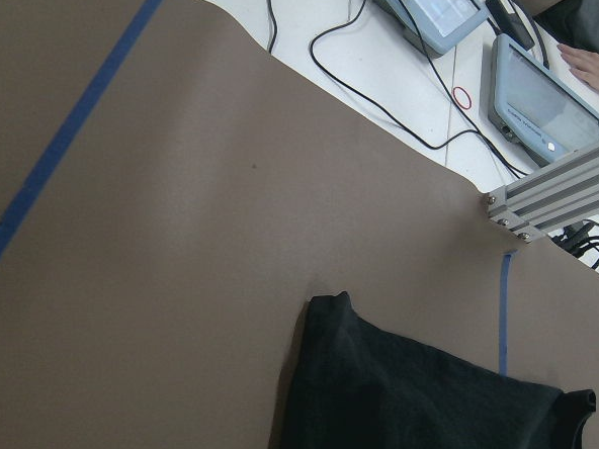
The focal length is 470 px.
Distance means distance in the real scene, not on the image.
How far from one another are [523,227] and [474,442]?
226 millimetres

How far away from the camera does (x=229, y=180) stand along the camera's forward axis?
0.344 metres

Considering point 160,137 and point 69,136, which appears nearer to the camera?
point 69,136

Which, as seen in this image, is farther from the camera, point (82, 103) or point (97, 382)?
point (82, 103)

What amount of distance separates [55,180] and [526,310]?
0.434 m

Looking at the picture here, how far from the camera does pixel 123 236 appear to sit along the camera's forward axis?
0.290 meters

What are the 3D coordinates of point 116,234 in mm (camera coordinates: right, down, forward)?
(-112, 6, 288)

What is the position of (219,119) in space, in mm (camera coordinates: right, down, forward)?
(-61, -80, 360)

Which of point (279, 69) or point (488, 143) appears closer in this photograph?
point (279, 69)

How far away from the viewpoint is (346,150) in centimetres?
41.9

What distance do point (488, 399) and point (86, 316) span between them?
0.323 m

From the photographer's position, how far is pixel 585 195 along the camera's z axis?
16.88 inches

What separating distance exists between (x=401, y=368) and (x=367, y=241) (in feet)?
0.344

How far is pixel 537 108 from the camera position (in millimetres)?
825

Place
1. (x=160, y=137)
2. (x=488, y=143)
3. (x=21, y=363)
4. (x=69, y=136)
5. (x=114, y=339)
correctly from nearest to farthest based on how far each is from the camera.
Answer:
(x=21, y=363)
(x=114, y=339)
(x=69, y=136)
(x=160, y=137)
(x=488, y=143)

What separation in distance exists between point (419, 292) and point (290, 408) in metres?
0.161

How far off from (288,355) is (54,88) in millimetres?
232

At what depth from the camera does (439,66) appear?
75.9 centimetres

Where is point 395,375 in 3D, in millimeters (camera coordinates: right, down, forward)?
(71, 113, 350)

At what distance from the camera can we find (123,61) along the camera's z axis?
33.5cm

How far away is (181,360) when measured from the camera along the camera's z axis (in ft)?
0.919

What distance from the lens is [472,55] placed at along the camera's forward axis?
83.0cm

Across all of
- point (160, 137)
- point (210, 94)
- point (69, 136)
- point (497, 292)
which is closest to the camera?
point (69, 136)
